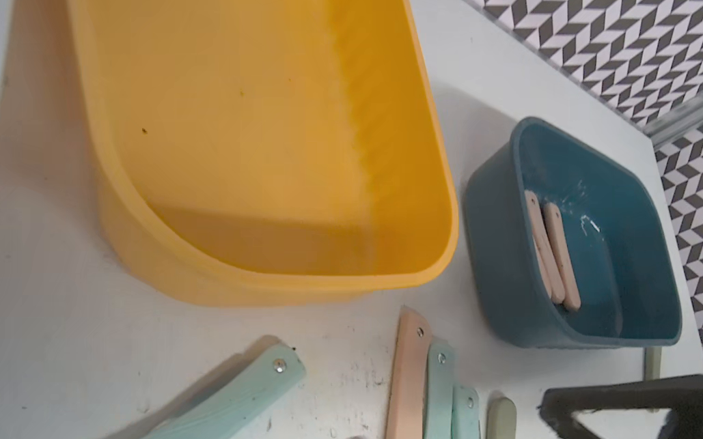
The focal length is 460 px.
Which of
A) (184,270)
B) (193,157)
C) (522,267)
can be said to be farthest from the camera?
(522,267)

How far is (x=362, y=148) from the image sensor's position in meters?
0.308

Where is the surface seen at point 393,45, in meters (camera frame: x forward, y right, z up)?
(0.294, 0.028, 0.093)

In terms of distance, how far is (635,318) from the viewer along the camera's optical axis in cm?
43.1

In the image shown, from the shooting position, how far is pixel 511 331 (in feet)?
1.027

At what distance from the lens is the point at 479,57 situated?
0.459 m

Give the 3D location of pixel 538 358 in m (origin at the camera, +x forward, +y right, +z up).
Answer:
(0.356, 0.158, -0.109)

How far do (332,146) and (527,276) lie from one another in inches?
5.75

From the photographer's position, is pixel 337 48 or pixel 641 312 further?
pixel 641 312

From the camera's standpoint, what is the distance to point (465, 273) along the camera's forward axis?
342mm

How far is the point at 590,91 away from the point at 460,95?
33.7 centimetres

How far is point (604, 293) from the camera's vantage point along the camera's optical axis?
17.44 inches

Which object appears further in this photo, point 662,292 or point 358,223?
point 662,292

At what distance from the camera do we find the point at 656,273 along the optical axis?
0.429 meters

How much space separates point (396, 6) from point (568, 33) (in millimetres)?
365

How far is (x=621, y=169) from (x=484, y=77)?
15.3cm

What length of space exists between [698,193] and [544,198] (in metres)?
0.440

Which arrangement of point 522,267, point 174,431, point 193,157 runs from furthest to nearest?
point 522,267 → point 193,157 → point 174,431

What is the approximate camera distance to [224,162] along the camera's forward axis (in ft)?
0.855

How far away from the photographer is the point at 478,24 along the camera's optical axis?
1.564 feet

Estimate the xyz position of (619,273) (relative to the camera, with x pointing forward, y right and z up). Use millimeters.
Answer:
(456, 288, -53)

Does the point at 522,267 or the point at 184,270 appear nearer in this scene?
the point at 184,270

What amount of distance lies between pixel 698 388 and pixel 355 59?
26.0 cm
